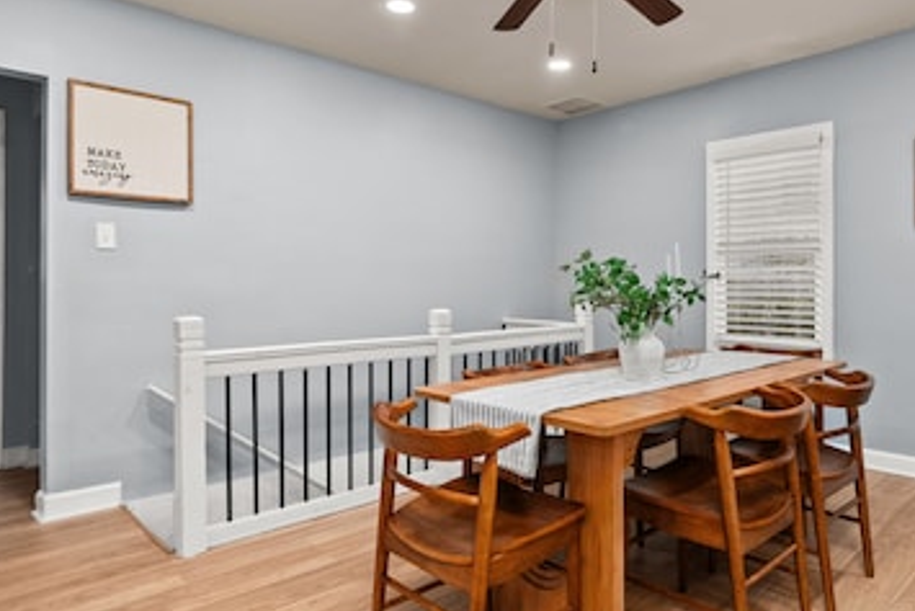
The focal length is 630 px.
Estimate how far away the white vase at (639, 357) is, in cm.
261.1
